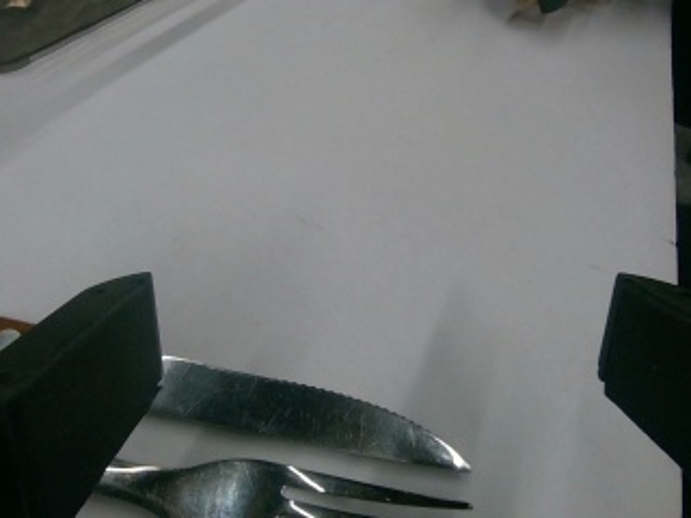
Q: For this image, determine the depth of the slippery knife at 312,411.
A: 12.2 centimeters
Q: Does point 78,441 or point 381,240 sit farther from the camera?
A: Point 381,240
Q: Need depth of point 499,147 from the camera.
A: 21.1 centimeters
Q: For point 355,486 and point 612,134, whose distance to the camera is larger?
A: Point 612,134
Q: Report the depth value at point 255,396.
A: 12.1 centimeters
Q: How far from the camera would you say point 564,469 is?
A: 12.9 centimeters
